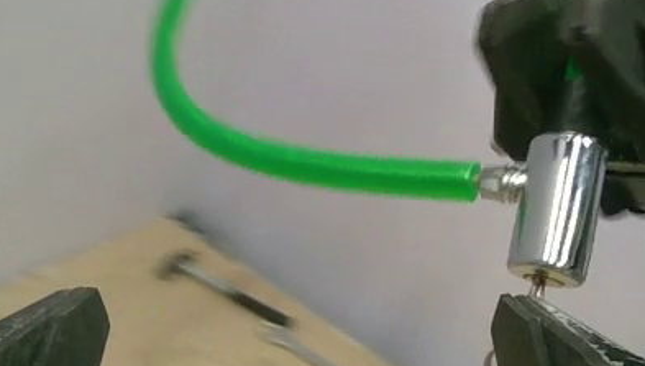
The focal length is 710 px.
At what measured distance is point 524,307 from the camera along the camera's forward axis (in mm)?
129

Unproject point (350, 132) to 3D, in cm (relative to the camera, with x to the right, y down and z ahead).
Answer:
(3.4, -6.1, 85.4)

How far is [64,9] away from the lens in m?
0.62

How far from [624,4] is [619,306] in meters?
0.64

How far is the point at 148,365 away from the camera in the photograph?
0.70 meters

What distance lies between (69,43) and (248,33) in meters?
0.28

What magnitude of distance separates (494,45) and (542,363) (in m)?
0.10

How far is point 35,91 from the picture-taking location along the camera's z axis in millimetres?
636

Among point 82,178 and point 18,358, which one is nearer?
point 18,358

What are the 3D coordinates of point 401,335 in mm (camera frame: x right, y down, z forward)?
(99, 192, 889)

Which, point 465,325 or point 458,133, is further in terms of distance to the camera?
point 465,325

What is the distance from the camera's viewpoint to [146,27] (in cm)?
72.2

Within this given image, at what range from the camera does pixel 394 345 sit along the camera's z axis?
89.8cm

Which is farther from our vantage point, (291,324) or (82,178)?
(291,324)

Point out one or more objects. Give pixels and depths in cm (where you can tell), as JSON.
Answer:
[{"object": "lock", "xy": [557, 207], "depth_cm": 19.5}, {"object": "springy green cable", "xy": [284, 146]}]

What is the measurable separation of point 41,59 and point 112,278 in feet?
0.90

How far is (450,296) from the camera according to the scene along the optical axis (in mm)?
844

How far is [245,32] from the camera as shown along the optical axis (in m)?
0.88
